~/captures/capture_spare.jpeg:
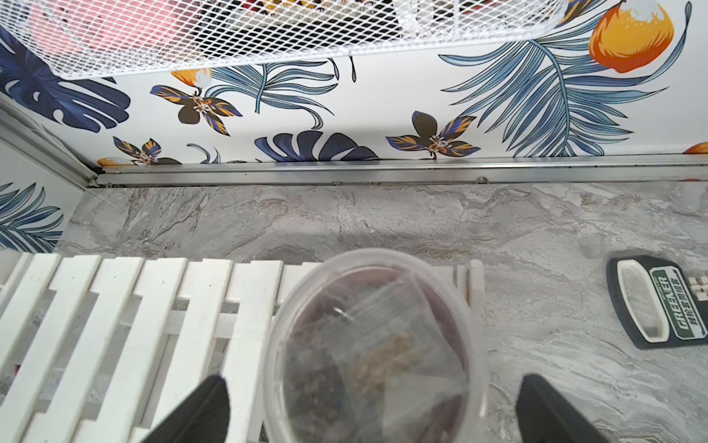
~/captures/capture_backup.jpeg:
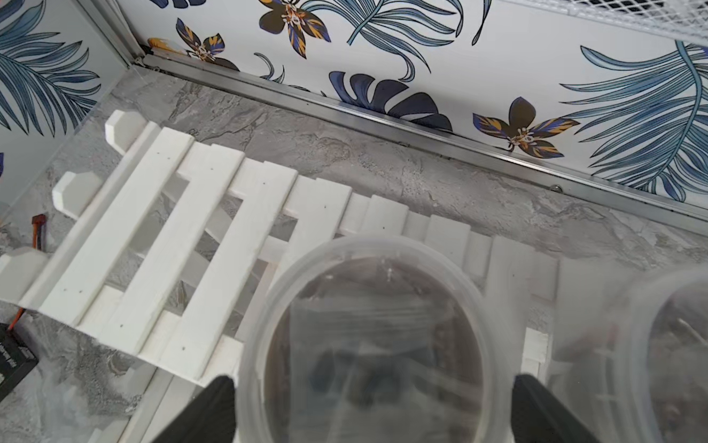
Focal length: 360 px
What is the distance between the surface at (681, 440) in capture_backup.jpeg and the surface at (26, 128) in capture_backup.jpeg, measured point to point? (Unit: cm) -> 75.1 centimeters
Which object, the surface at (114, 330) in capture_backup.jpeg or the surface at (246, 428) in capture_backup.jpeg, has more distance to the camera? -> The surface at (114, 330) in capture_backup.jpeg
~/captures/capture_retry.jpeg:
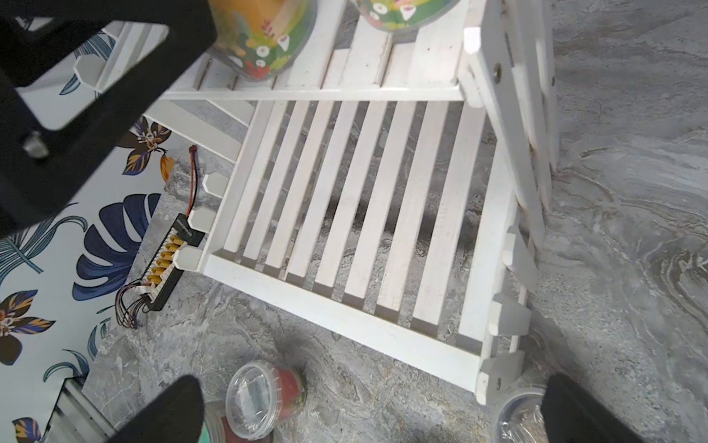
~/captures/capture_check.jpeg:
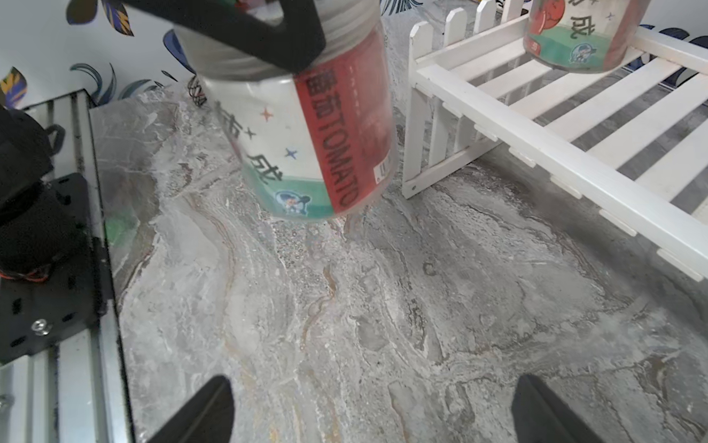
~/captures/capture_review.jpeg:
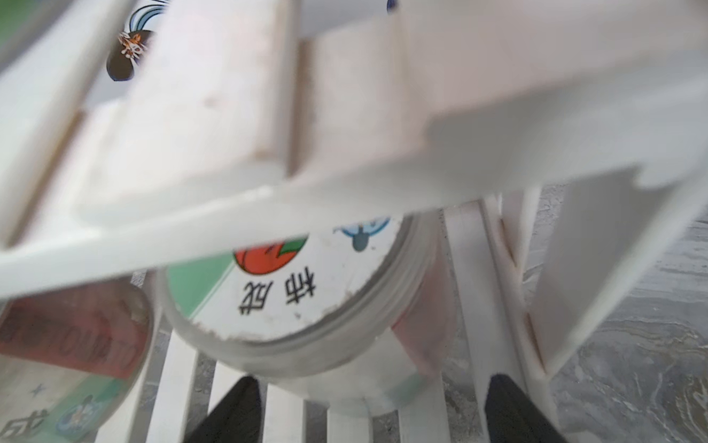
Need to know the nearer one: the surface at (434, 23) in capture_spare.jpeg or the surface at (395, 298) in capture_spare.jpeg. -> The surface at (395, 298) in capture_spare.jpeg
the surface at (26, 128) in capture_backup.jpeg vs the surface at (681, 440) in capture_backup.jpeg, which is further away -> The surface at (26, 128) in capture_backup.jpeg
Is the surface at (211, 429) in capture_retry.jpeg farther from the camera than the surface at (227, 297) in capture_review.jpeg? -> Yes
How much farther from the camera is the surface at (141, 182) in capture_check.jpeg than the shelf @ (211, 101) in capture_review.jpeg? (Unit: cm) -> 38.1 centimeters
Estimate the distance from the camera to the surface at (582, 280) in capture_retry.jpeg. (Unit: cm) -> 32.3 centimeters
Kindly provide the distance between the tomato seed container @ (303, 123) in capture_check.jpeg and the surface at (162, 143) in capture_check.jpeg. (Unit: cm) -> 39.7 centimeters
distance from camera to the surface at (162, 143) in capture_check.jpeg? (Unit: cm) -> 46.1 centimeters
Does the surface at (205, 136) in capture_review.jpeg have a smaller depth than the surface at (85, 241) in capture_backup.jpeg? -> Yes
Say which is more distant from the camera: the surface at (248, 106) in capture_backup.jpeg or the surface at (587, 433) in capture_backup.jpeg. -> The surface at (248, 106) in capture_backup.jpeg
